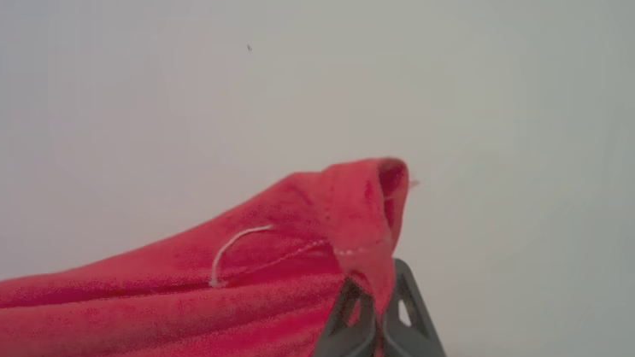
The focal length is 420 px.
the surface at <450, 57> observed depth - 345 mm.
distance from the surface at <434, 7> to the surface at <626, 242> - 268 mm.
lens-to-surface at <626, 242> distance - 343 mm.
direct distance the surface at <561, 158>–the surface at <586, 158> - 22 mm.
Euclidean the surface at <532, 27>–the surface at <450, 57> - 72 mm.
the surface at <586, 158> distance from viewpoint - 339 mm.
